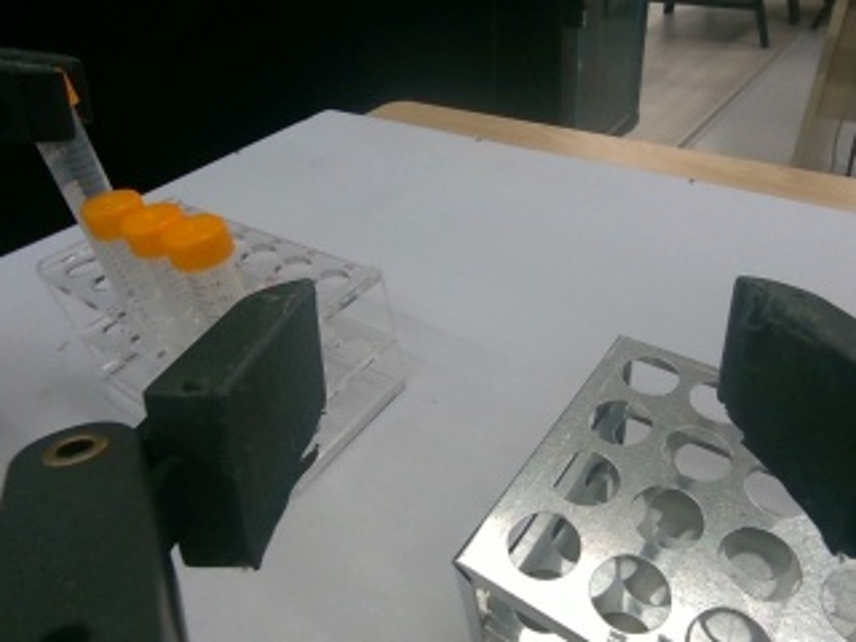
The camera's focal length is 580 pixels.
- the orange cap at [196, 239], width
Give it in centimetres. Tell me briefly.
- Something like 2.0 centimetres.
